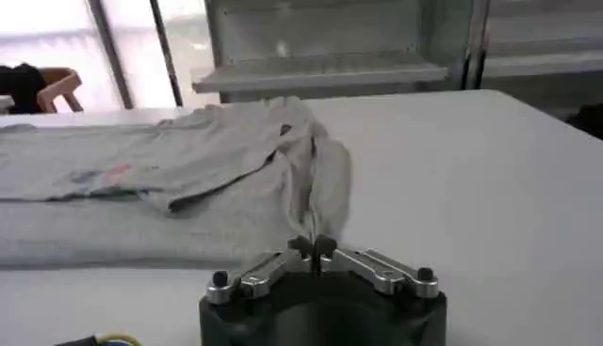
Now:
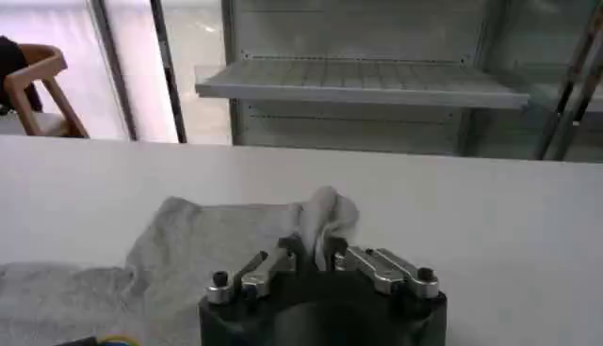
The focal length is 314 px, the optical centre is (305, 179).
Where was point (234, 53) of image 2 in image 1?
[221, 58]
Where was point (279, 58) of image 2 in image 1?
[259, 60]
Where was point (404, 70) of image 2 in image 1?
[359, 60]
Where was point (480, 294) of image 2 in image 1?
[336, 135]
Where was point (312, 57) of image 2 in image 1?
[286, 57]
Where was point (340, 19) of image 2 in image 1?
[305, 23]
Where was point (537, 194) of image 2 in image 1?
[391, 106]
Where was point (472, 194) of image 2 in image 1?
[355, 109]
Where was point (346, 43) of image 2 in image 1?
[312, 43]
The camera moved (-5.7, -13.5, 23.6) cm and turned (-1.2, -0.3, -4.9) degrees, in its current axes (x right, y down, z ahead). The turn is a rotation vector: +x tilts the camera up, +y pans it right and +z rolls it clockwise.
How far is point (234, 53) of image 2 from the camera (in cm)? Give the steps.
Same point in image 1: (221, 58)
Lens distortion: small
Corrected for the turn = (221, 58) rotated by (1.2, 0.3, 4.9) degrees = (233, 44)
Shift in y = 44 - 53 = -9 px, too small to triangulate
Estimated depth ≈ 118.7 cm
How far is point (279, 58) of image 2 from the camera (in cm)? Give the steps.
Same point in image 1: (259, 60)
Lens distortion: small
Corrected for the turn = (259, 60) rotated by (1.2, 0.3, 4.9) degrees = (271, 49)
Shift in y = 49 - 58 = -9 px, too small to triangulate
Estimated depth ≈ 114.6 cm
